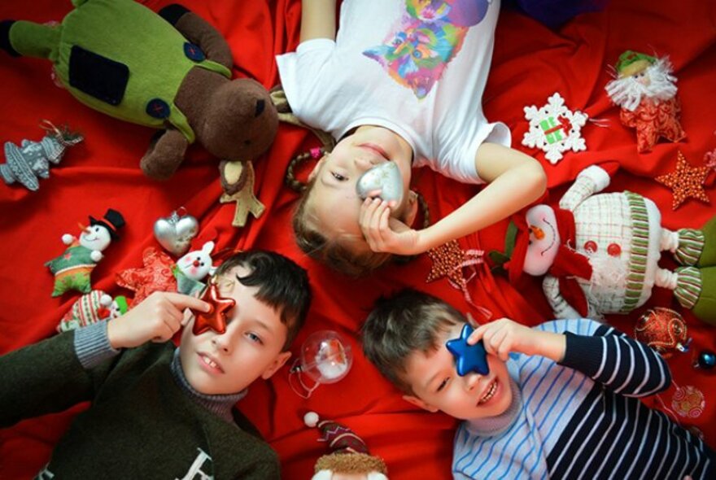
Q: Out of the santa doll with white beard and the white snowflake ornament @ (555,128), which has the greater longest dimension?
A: The santa doll with white beard.
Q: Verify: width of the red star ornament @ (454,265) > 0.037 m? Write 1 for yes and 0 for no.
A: 1
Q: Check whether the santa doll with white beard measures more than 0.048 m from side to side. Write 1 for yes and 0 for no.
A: 1
